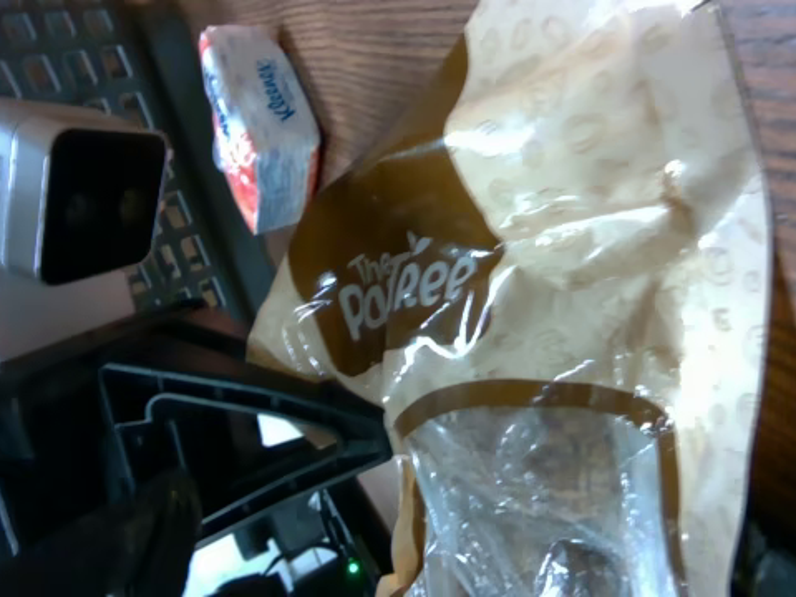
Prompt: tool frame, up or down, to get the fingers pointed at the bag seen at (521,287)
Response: It's up in the gripper's frame.

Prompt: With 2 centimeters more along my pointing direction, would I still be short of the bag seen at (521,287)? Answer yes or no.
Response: no

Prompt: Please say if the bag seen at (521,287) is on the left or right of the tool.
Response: Confirmed: right.

